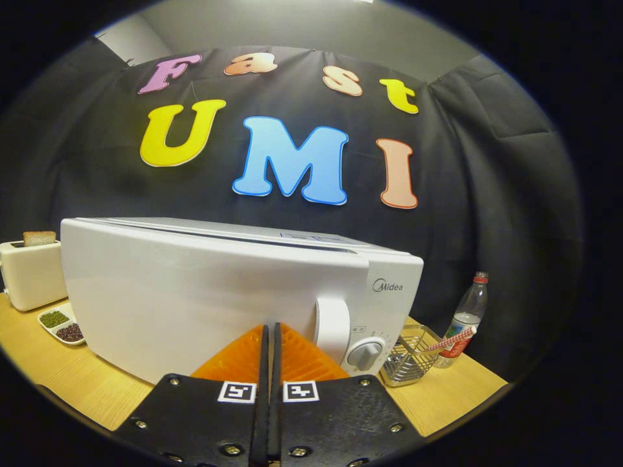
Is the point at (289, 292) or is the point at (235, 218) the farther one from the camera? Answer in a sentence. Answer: Between the point at (235, 218) and the point at (289, 292), the one that lies farther from the camera is the point at (235, 218).
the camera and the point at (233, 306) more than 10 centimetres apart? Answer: yes
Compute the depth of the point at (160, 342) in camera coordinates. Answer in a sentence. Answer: The distance from the camera to the point at (160, 342) is 13 centimetres.
